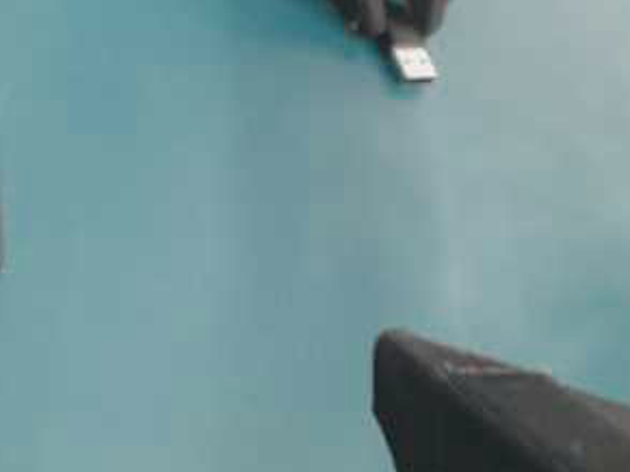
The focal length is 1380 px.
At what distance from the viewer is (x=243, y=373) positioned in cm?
35.8

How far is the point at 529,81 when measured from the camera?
0.491m

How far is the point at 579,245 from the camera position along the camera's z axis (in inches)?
17.68

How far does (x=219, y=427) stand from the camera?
0.345 m

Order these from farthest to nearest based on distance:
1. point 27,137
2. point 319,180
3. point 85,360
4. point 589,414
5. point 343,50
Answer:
point 343,50
point 319,180
point 27,137
point 85,360
point 589,414

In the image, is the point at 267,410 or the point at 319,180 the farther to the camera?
the point at 319,180

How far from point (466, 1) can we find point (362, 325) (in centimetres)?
16.4

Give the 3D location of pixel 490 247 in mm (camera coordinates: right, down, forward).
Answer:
(53, 4, 429)

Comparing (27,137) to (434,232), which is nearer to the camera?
(27,137)

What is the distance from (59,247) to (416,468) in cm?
21.7

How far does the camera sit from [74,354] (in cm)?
33.8

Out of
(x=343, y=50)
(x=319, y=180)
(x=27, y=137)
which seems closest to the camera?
(x=27, y=137)

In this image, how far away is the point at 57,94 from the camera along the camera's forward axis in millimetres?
388

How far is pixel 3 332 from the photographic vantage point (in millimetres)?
333

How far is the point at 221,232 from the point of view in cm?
38.4

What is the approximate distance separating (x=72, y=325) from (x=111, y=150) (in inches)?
2.45

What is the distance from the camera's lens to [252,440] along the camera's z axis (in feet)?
1.138

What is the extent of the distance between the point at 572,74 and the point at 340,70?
10.0 centimetres

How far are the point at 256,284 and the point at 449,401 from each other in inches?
9.43

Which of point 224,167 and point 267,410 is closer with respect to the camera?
point 267,410

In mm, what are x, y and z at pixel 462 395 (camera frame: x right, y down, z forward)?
(14, 16, 137)

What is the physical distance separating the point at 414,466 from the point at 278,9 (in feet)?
1.034

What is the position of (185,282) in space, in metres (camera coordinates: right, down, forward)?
(-0.035, 0.012, 0.368)
